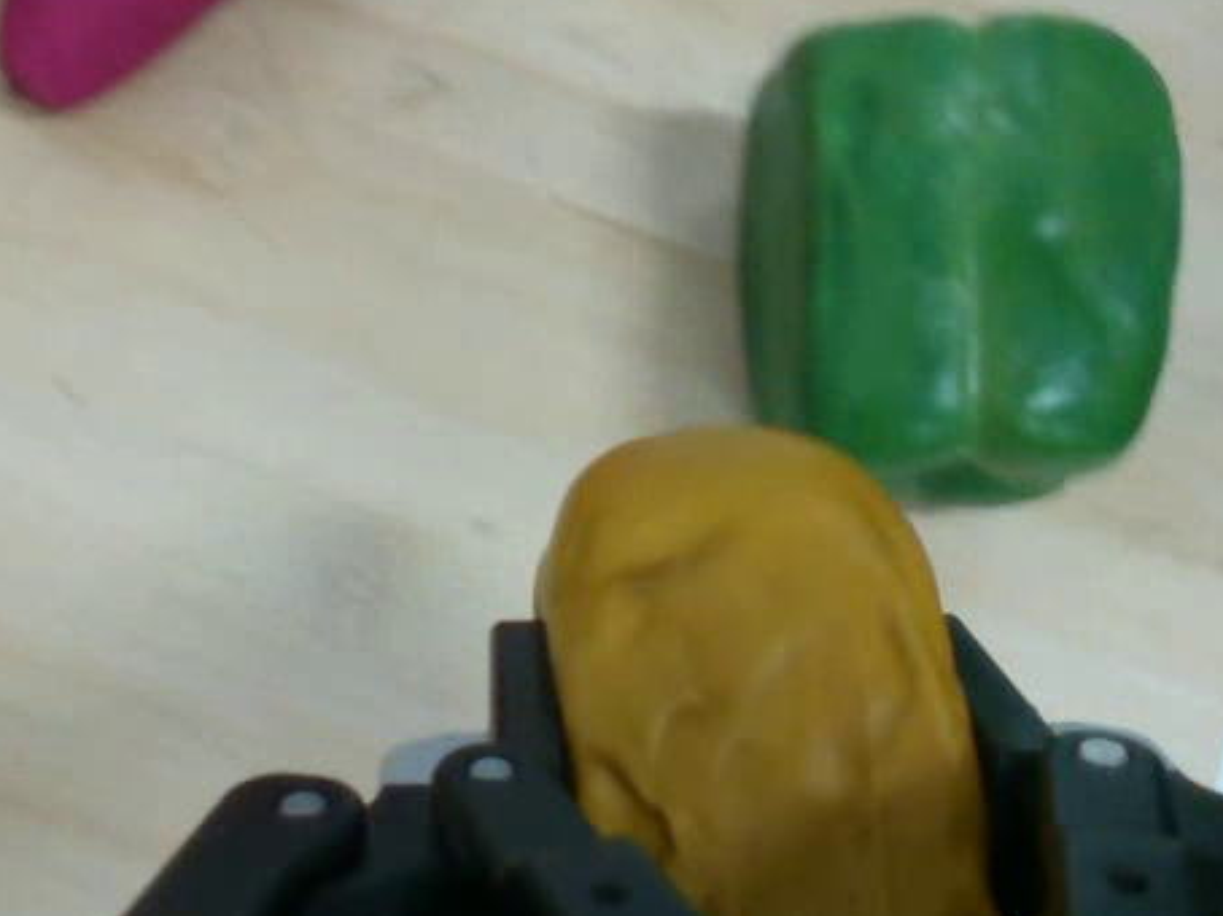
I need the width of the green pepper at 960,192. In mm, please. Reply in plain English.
The span of the green pepper at 960,192 from edge to edge is 72 mm.
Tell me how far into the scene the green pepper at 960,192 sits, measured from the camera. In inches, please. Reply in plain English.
The green pepper at 960,192 is at a depth of 10.3 in.
